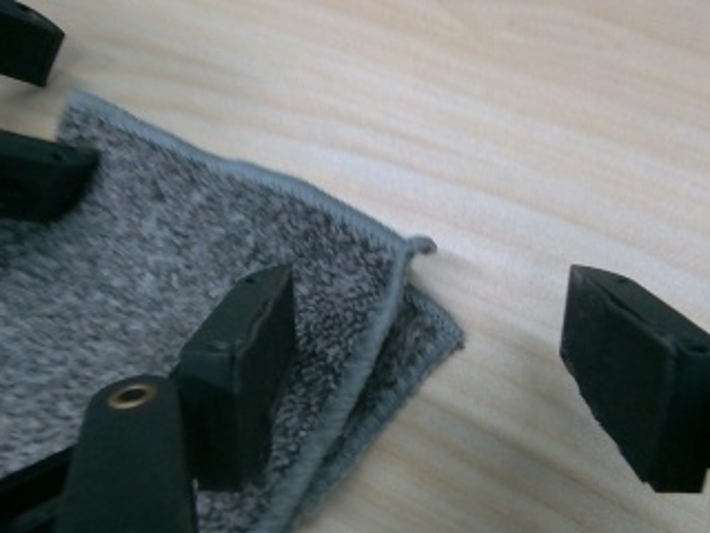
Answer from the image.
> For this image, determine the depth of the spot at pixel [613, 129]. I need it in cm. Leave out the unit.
13.5
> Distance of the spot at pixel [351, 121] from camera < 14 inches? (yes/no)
yes
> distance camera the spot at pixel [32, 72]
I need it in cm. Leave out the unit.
17.2
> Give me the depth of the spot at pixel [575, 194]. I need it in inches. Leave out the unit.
5.1
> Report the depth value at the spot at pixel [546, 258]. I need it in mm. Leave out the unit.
124
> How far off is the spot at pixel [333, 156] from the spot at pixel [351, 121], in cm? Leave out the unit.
1.4
